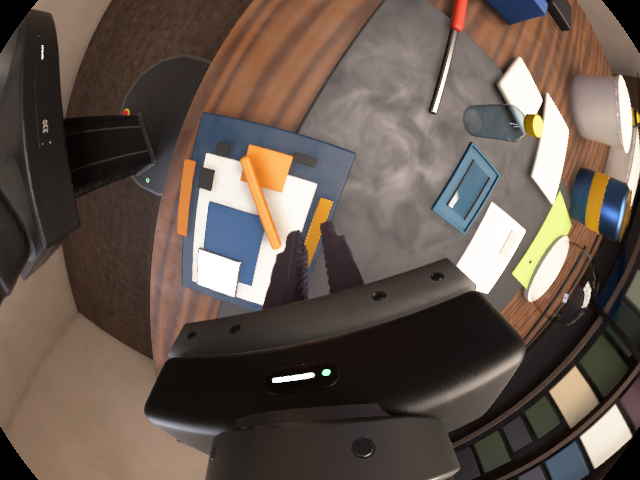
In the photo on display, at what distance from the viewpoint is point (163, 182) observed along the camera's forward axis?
2.390 ft

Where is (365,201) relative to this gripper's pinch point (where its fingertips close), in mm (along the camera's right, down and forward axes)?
(70, -54, 126)

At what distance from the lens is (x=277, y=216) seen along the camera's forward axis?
0.298m

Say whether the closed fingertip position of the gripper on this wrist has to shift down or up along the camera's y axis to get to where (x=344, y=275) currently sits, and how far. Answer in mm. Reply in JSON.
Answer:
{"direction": "down", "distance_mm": 17}

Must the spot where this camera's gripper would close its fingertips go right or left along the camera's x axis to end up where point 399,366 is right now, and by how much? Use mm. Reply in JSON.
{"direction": "right", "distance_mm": 23}

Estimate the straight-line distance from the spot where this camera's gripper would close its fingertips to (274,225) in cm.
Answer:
11.8

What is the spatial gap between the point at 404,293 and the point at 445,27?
0.400m

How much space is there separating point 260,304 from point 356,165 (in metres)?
0.271

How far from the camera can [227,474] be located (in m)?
0.021

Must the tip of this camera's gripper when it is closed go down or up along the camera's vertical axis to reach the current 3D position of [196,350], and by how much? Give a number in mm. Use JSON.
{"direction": "down", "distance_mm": 39}

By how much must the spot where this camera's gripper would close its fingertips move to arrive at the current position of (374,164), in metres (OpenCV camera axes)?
(0.080, -0.103, 0.103)

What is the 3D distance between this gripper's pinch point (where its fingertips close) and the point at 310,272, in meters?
0.160

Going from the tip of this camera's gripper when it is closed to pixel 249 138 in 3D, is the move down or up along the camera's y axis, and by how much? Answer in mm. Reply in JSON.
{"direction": "up", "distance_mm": 130}

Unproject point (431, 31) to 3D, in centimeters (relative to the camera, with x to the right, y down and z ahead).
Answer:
(16.5, -30.8, 19.6)

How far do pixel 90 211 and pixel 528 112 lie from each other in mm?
2097

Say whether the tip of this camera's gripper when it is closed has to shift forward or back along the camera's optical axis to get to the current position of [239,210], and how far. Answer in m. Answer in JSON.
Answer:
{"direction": "forward", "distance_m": 0.106}

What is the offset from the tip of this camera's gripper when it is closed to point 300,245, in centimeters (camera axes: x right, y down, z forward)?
(-0.9, 0.5, -2.8)

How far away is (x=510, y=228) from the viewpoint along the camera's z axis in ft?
1.137

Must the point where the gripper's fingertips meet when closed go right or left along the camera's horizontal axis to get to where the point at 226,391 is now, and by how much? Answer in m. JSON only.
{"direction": "left", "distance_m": 0.019}

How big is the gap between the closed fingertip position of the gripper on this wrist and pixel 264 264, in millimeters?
167
